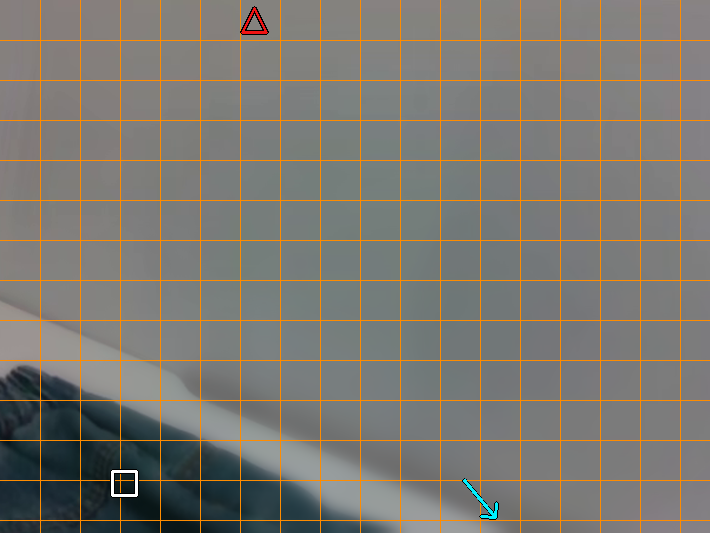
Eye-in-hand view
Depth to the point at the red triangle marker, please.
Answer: 50.0 cm.
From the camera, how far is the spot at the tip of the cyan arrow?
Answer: 45.7 cm.
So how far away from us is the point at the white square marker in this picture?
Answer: 36.1 cm.
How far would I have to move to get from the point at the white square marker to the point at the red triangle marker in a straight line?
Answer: 31.5 cm.
